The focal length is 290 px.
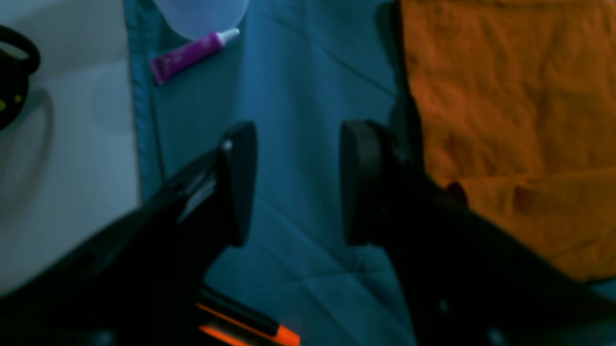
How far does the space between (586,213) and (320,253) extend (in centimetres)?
20.6

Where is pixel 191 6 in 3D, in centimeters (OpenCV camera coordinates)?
(-9.4, -13.5, 23.1)

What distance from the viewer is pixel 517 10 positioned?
0.806ft

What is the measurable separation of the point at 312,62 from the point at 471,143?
15.1 cm

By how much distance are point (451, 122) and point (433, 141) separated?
22 mm

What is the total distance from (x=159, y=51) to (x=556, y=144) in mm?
348

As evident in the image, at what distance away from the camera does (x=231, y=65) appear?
0.261 meters

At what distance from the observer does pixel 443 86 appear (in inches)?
9.55

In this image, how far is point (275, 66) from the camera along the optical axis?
0.259 metres

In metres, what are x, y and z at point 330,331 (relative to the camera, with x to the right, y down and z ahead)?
(0.018, 0.124, 0.227)

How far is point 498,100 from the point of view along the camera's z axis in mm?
238

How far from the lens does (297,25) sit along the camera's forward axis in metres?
0.263

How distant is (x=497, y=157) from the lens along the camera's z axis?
23.2 centimetres

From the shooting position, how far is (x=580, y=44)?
0.237 metres

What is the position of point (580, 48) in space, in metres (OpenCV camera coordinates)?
(0.228, -0.105, 0.237)

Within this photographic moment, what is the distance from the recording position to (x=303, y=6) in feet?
0.869

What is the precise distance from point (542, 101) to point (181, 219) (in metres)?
0.285

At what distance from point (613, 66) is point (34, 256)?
1.712ft
